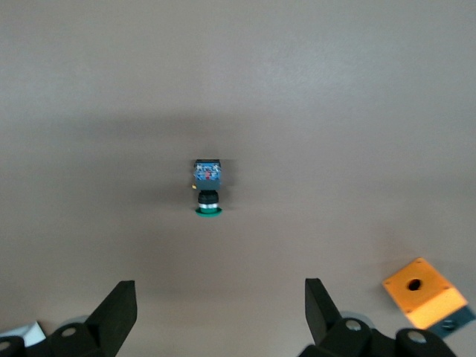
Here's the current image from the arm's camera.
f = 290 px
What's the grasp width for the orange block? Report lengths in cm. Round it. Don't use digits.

Seven centimetres

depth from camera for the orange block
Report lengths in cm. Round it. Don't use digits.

Thirty-eight centimetres

